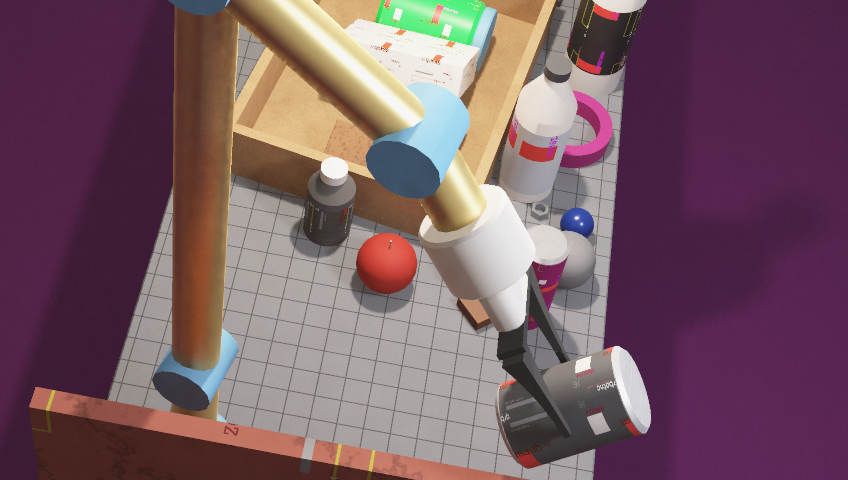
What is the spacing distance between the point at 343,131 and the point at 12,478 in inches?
35.92

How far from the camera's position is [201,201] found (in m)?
1.204

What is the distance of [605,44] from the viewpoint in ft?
6.144

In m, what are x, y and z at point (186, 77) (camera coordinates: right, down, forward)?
(-0.169, -0.115, 1.094)

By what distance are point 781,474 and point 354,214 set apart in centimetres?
109.0

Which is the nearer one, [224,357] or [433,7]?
[224,357]

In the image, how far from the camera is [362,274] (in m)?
1.694

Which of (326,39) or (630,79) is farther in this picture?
(630,79)

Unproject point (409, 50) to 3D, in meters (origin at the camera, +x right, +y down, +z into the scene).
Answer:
(-0.017, -0.223, 1.810)

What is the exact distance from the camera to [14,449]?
238.0 centimetres

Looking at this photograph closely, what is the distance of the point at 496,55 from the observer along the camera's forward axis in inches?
77.37

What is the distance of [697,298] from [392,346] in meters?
1.167

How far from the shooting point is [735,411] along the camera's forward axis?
259.9cm

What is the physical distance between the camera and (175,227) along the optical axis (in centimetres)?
124.9

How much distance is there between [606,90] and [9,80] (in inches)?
52.08

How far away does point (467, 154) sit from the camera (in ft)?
6.103

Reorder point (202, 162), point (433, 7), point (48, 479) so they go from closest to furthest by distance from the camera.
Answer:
point (202, 162), point (48, 479), point (433, 7)
